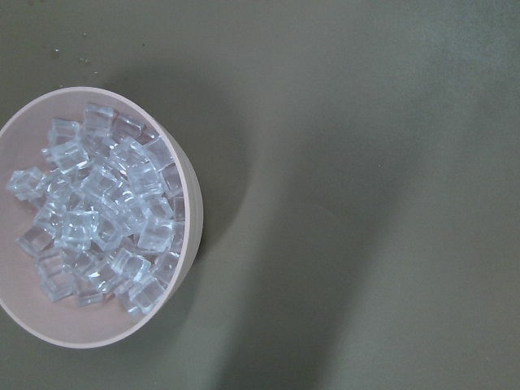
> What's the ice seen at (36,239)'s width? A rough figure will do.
0.03 m
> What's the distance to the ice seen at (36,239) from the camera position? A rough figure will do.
0.34 m
